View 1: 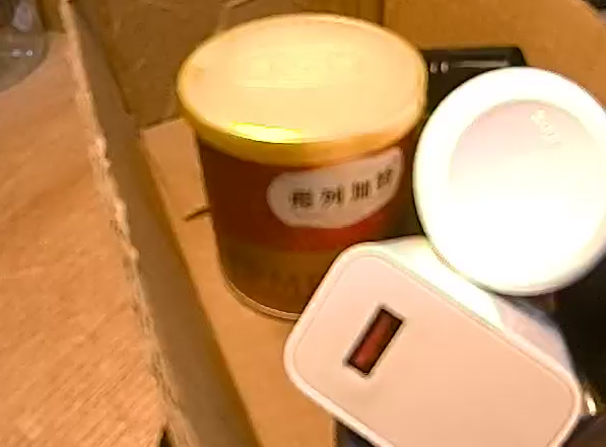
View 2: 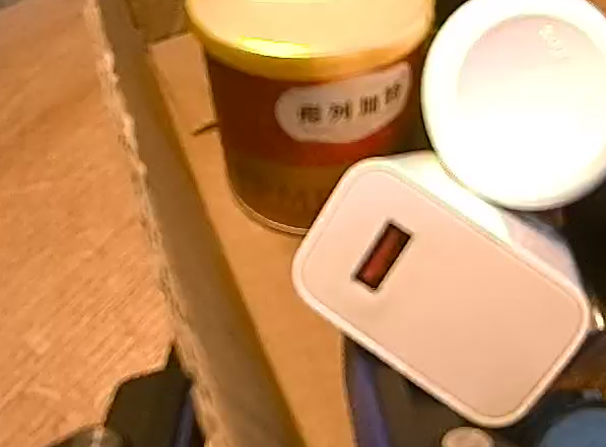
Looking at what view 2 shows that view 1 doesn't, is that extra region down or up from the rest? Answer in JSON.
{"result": "down"}
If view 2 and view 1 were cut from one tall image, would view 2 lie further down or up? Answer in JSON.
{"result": "down"}
